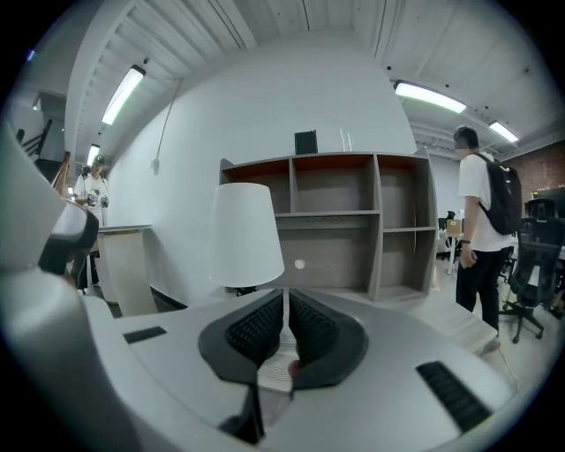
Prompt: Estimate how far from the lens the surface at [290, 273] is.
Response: Around 59.9 cm

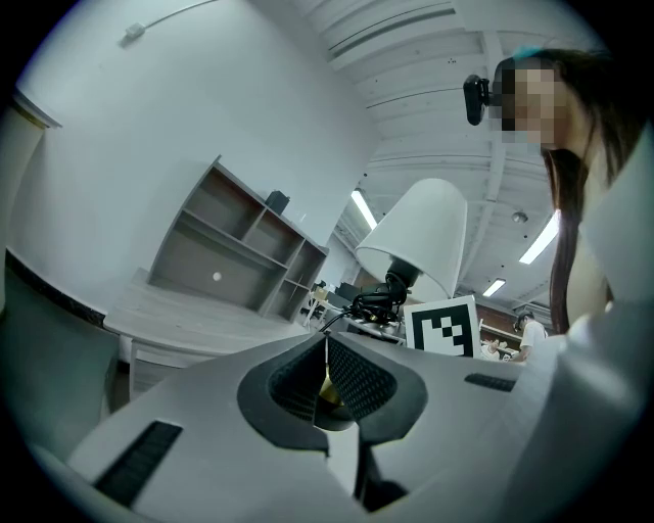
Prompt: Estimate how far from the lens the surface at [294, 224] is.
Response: Around 100.0 cm

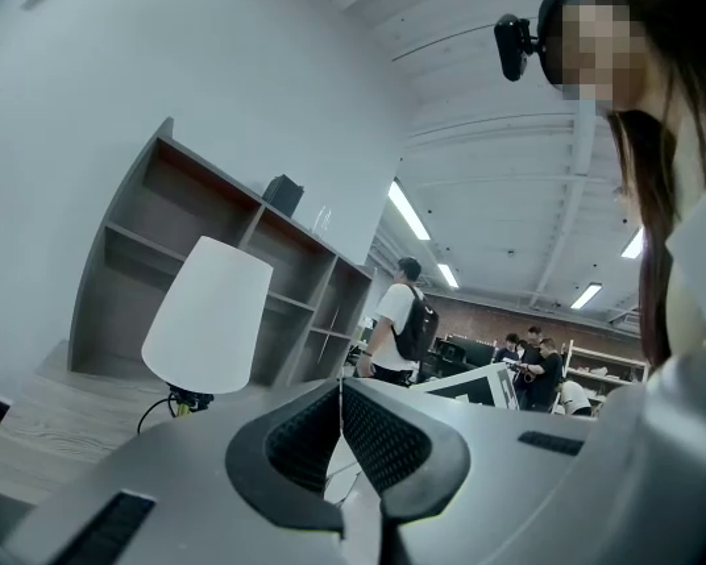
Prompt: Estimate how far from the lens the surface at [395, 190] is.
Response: Around 195.2 cm

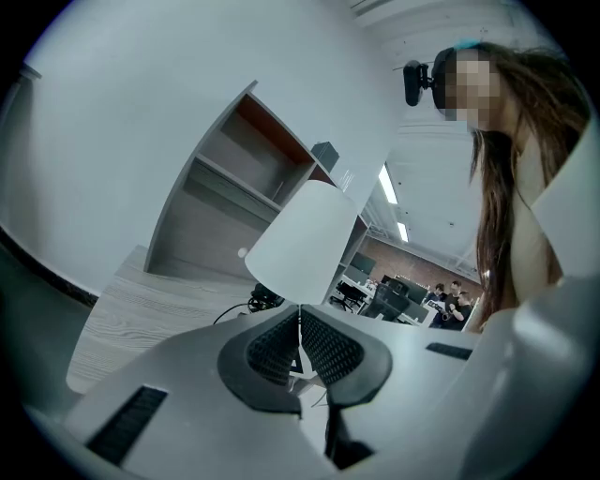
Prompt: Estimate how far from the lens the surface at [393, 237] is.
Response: Around 457.6 cm

